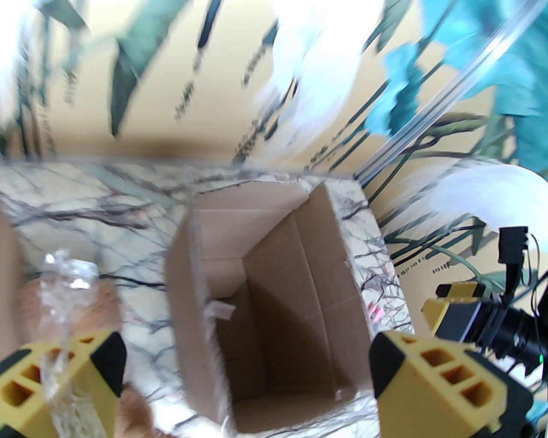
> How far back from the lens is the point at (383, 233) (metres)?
0.761
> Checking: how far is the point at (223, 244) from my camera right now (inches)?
15.6
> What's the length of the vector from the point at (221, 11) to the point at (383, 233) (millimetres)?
706
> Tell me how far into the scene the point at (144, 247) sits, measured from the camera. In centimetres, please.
41.2
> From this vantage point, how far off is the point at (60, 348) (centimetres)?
6.7
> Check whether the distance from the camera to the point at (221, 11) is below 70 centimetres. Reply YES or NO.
YES
